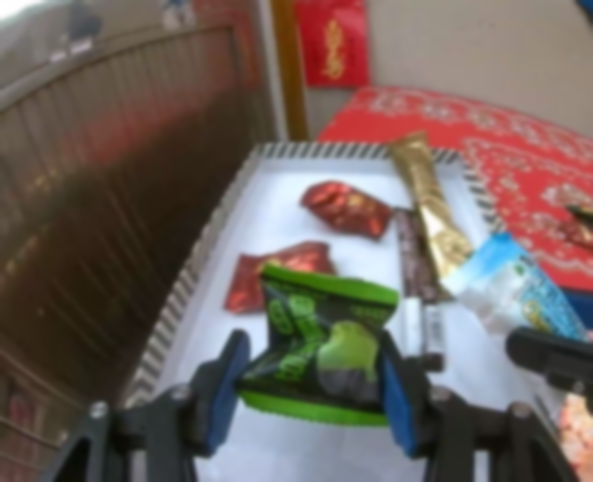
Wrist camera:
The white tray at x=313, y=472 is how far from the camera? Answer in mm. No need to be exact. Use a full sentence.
The distance between the lens and the white tray at x=313, y=472 is 111 millimetres.

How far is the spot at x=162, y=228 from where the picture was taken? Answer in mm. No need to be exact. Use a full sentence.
Seen from the camera, the spot at x=162, y=228 lies at a depth of 425 millimetres.

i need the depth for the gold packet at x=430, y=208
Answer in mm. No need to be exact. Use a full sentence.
From the look of it, the gold packet at x=430, y=208 is 201 millimetres from the camera.

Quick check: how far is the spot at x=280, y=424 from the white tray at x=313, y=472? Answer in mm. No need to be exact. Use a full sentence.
The Euclidean distance from the spot at x=280, y=424 to the white tray at x=313, y=472 measures 33 millimetres.

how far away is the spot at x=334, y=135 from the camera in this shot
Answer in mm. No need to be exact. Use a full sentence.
The camera sees the spot at x=334, y=135 at a depth of 405 millimetres.

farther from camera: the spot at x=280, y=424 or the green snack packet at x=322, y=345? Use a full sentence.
Measured from the camera, the farther of the spot at x=280, y=424 and the green snack packet at x=322, y=345 is the spot at x=280, y=424.

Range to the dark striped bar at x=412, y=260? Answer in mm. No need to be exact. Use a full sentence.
The camera depth at the dark striped bar at x=412, y=260 is 197 millimetres.

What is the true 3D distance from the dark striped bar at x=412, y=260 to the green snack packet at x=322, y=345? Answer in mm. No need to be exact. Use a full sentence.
The dark striped bar at x=412, y=260 and the green snack packet at x=322, y=345 sit about 132 millimetres from each other.

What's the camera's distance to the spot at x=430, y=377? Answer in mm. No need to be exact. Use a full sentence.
The z-distance from the camera to the spot at x=430, y=377 is 142 millimetres.

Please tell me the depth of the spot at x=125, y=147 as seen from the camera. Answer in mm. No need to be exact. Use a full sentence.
From the look of it, the spot at x=125, y=147 is 329 millimetres from the camera.

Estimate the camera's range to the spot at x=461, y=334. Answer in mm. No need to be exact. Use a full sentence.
The spot at x=461, y=334 has a depth from the camera of 160 millimetres.

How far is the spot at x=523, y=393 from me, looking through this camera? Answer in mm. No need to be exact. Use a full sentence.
Measured from the camera, the spot at x=523, y=393 is 118 millimetres away.

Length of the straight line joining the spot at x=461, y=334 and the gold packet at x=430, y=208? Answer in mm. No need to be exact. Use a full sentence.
A straight line from the spot at x=461, y=334 to the gold packet at x=430, y=208 would be 95 millimetres long.

